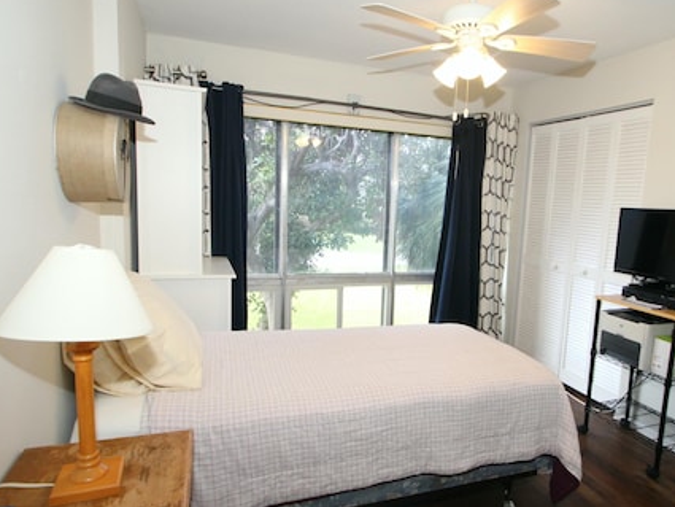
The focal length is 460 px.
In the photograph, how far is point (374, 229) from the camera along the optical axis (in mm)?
4119

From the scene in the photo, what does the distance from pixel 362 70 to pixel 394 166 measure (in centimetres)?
82

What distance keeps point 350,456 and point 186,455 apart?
0.61 meters

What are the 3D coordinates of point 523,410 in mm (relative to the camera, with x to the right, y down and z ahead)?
(823, 694, 1936)

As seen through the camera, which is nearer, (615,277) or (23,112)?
(23,112)

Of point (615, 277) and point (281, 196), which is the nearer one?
point (615, 277)

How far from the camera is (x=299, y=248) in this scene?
393cm

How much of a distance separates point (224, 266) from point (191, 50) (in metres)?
1.61

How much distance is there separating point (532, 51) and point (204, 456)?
7.31ft

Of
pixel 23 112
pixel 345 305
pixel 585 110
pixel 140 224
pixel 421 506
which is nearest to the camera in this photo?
pixel 23 112

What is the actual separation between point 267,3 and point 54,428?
7.75ft

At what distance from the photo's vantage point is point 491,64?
6.84 feet

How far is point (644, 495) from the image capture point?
2204 millimetres

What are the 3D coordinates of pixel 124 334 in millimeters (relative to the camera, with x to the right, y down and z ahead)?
(-476, 186, 1115)

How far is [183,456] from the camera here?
1393mm

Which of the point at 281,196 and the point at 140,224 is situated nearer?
the point at 140,224

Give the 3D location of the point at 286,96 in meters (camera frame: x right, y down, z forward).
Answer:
(-0.37, -1.21, 3.68)

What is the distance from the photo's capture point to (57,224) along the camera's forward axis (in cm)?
174

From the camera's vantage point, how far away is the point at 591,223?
337cm

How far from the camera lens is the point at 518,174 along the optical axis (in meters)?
4.15

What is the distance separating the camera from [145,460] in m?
1.37

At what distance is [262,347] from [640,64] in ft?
9.93

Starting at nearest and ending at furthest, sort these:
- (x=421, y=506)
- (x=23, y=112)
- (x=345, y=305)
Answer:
(x=23, y=112) < (x=421, y=506) < (x=345, y=305)
